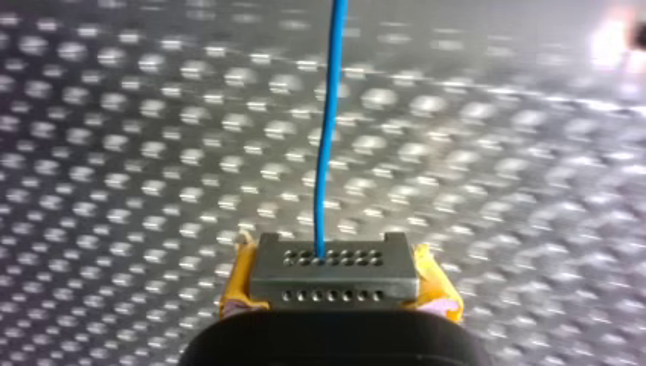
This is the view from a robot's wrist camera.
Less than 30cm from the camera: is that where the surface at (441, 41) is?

Yes.

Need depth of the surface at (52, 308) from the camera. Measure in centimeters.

Roughly 27.6cm.

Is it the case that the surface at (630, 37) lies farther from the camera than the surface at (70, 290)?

No.

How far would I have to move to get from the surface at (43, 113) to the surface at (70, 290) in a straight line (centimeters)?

Roughly 10.5cm.

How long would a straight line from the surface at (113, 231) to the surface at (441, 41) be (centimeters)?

Roughly 18.6cm.

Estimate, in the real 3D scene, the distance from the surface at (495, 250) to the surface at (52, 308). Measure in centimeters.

Roughly 25.3cm.

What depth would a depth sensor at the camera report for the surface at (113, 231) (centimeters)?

Roughly 24.3cm.

